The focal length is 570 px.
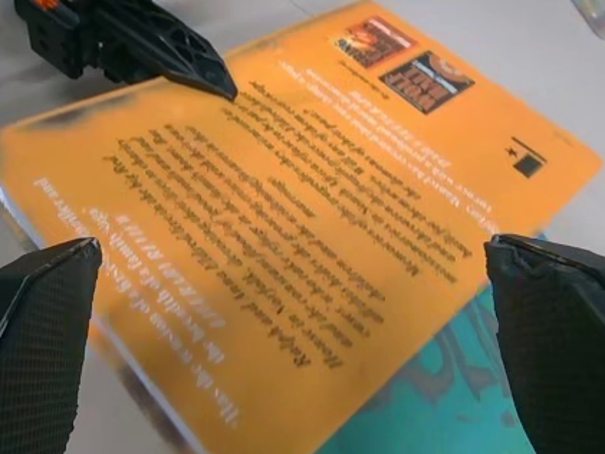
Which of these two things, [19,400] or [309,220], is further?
[309,220]

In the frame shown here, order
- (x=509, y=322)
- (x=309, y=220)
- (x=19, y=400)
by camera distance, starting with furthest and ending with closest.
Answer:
(x=309, y=220)
(x=509, y=322)
(x=19, y=400)

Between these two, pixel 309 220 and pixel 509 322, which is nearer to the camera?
pixel 509 322

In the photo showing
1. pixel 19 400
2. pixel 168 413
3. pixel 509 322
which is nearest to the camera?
pixel 19 400

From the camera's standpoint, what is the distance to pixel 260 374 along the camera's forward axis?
0.173 meters

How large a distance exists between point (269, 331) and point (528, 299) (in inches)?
4.16

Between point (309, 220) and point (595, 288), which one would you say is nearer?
point (595, 288)

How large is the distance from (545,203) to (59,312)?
22.9cm

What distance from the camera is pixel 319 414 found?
6.74 inches

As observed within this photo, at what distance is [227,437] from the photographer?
0.521ft

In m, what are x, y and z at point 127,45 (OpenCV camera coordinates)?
(-0.083, -0.086, 0.256)

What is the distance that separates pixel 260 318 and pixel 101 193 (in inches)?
2.98

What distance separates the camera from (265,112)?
252 millimetres

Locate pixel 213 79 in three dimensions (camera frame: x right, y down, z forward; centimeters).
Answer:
(-4.0, -6.7, 25.0)

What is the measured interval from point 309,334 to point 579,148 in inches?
7.17

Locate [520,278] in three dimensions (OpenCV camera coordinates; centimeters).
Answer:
(3.4, 0.8, 9.3)

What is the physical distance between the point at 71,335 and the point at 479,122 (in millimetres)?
241

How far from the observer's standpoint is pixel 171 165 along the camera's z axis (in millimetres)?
220

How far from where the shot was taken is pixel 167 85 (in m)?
0.246

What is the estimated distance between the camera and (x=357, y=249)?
216 mm

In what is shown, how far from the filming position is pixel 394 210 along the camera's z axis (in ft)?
0.767

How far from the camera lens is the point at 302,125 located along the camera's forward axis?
254mm

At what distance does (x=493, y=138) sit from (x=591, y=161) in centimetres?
4.9
